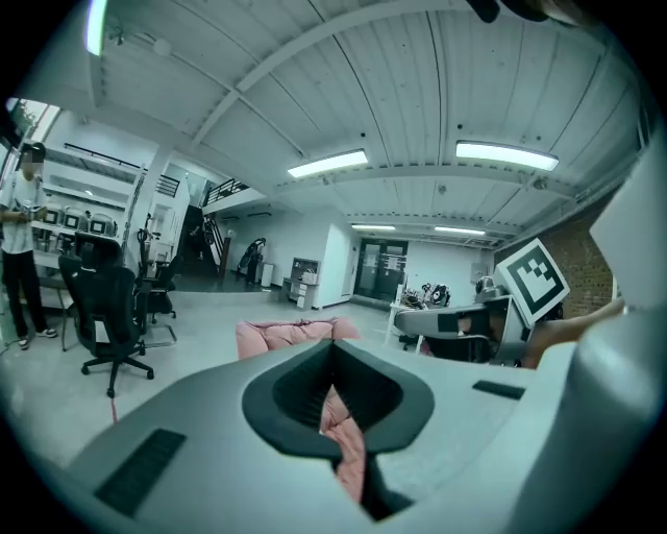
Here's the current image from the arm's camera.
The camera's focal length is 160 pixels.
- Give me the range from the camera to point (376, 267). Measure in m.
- The camera is 5.202 m from point (376, 267).
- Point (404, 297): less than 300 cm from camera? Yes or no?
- Yes.
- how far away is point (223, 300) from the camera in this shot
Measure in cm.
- It's roughly 279.8 cm from the lens.
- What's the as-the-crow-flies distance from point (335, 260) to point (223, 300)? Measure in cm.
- I get 292.3 cm.
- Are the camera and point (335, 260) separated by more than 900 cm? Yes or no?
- No.
